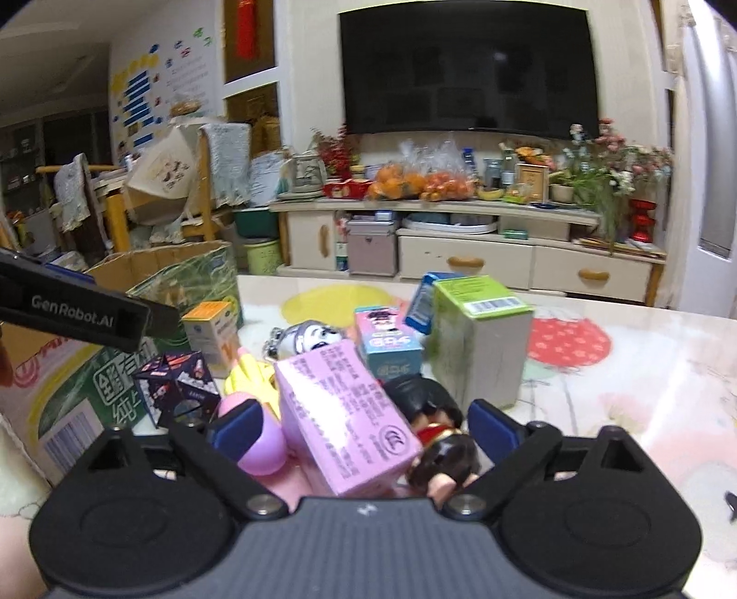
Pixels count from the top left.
closer to camera (point (386,286) vs point (143,347)): point (143,347)
pink box position in the image: (343,414)
the doll at (442,449) z-depth (centimetres): 15
farthest of point (551,514) and point (456,425): point (456,425)
